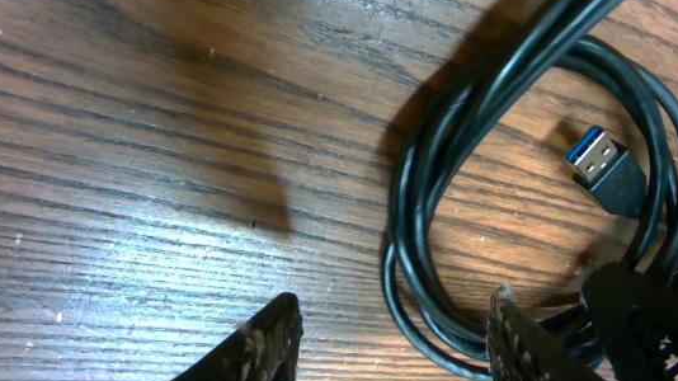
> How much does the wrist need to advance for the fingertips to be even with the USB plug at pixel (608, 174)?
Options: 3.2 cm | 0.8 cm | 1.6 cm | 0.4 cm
3.2 cm
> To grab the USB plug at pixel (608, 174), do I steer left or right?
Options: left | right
right
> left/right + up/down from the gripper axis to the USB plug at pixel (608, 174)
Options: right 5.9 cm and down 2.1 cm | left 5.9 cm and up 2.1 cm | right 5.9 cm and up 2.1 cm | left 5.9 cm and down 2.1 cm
right 5.9 cm and up 2.1 cm
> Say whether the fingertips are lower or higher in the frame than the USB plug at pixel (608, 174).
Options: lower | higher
lower
